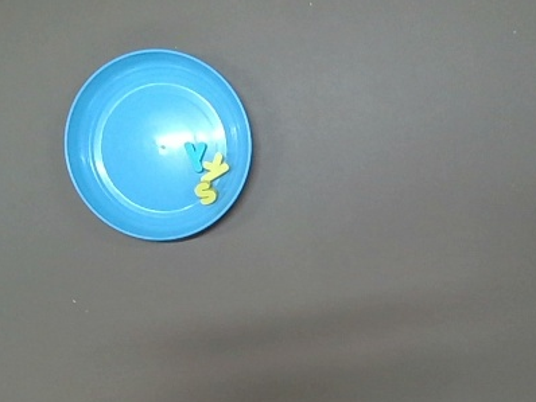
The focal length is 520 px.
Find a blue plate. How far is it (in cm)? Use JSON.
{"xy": [154, 118], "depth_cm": 56.1}
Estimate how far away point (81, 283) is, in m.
0.592
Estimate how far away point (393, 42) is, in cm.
54.9
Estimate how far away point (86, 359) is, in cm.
60.1
